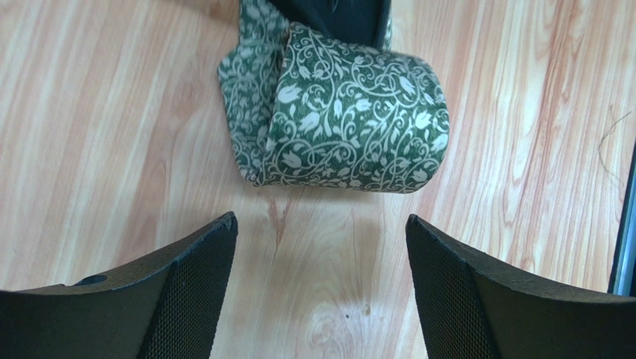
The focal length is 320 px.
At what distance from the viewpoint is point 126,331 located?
67 millimetres

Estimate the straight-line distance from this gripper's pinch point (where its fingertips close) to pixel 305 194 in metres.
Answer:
0.023

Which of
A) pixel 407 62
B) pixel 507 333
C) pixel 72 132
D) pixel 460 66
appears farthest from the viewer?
pixel 460 66

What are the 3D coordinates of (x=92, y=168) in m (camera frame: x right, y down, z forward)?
(-0.111, -0.007, 0.153)

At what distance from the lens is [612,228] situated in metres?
0.195

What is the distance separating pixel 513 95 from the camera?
18.8cm

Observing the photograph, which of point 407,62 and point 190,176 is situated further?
point 190,176

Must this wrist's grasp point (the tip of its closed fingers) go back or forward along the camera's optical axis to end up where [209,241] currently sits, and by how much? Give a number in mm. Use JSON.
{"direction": "back", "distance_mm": 36}

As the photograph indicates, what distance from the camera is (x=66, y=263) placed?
150mm

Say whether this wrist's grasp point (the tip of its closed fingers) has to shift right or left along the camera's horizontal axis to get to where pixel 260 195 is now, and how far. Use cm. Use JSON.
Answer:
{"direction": "left", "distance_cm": 3.1}

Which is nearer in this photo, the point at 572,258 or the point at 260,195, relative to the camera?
the point at 260,195

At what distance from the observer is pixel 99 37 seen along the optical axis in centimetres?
15.5

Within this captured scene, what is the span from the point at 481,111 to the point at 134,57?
18.7cm

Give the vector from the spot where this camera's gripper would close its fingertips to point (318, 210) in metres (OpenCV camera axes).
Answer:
(-0.001, -0.004, 0.019)

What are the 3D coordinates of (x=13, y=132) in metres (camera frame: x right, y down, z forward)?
(-0.144, -0.023, 0.149)

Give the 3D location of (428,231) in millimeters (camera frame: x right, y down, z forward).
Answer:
(40, 18, 121)

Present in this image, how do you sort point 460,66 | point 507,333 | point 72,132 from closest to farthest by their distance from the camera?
point 507,333
point 72,132
point 460,66

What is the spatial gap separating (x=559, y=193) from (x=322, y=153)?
15.9 centimetres

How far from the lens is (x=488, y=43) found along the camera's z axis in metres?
0.186

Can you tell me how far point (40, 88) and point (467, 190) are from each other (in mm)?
223

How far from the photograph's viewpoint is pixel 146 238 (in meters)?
0.156

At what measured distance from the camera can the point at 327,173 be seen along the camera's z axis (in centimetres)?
12.5

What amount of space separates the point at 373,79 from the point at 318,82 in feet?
0.070

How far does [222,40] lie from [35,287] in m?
0.147

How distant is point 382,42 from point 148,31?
0.115 metres

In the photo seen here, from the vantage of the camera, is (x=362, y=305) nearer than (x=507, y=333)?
No

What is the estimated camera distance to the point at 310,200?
168mm
